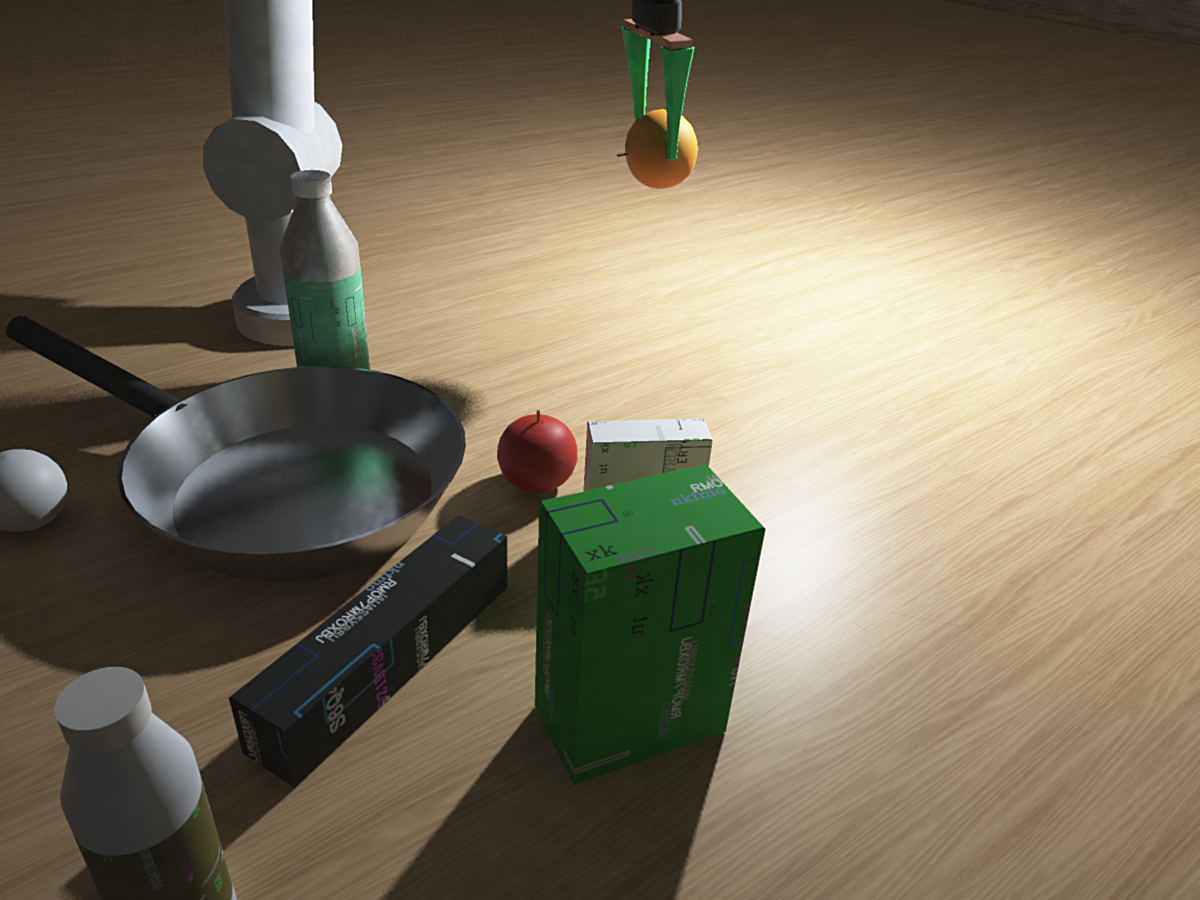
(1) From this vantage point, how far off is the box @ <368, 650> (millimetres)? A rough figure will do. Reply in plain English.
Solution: It's 510mm away.
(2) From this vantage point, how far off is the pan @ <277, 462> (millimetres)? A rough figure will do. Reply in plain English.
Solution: It's 723mm away.
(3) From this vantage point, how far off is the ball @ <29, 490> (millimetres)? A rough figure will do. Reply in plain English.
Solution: It's 617mm away.
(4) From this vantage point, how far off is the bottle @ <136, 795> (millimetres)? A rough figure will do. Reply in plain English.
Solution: It's 349mm away.
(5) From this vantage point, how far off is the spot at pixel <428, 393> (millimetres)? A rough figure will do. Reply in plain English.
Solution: It's 744mm away.
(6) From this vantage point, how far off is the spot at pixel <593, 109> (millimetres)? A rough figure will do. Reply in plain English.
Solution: It's 1691mm away.
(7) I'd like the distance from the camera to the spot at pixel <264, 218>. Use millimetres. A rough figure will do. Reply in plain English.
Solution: I'd estimate 821mm.
